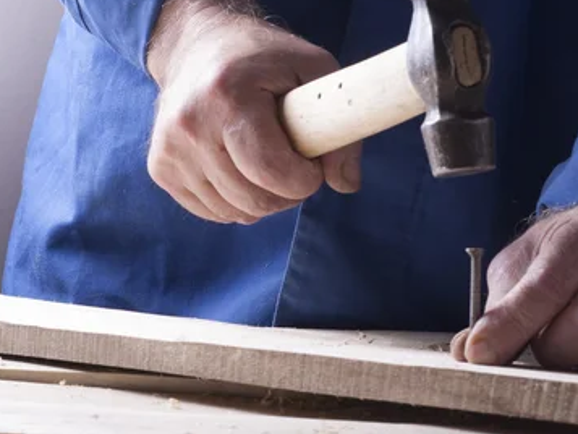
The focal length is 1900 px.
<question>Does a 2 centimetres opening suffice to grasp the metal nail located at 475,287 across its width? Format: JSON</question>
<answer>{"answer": true}</answer>
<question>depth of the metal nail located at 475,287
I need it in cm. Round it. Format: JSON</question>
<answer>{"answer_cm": 96}</answer>
